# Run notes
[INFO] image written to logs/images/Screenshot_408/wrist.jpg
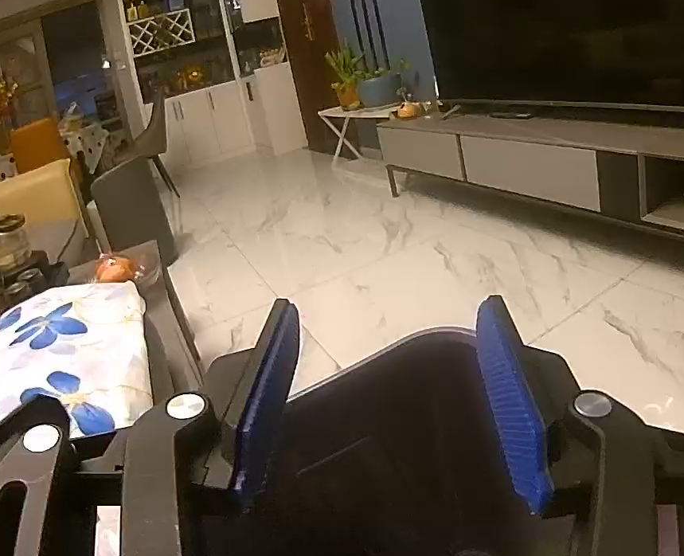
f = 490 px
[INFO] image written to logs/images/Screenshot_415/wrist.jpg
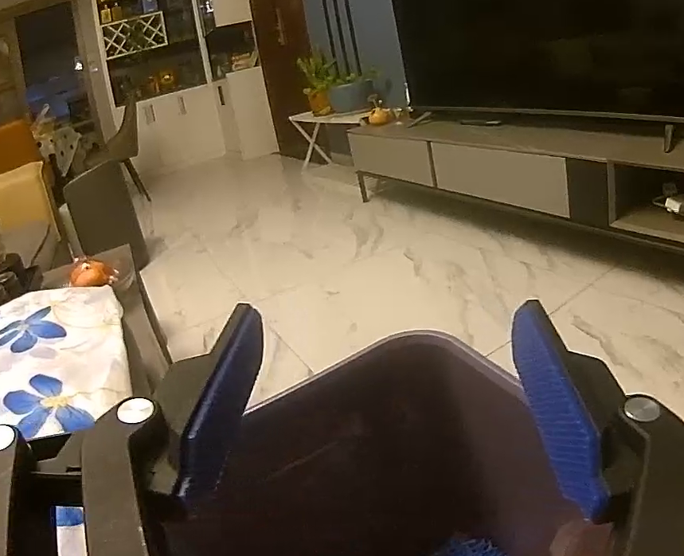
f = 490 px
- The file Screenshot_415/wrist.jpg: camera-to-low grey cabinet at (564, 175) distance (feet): 4.3
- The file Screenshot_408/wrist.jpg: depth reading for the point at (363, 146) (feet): 11.0
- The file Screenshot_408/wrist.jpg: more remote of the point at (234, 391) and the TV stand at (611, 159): TV stand at (611, 159)
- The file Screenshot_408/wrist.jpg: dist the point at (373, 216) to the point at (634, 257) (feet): 4.1
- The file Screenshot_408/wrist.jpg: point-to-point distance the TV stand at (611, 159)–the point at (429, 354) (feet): 3.8
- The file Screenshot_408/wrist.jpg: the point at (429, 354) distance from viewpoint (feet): 1.1
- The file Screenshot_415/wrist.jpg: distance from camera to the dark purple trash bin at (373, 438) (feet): 1.1
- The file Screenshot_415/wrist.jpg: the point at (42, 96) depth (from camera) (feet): 13.7
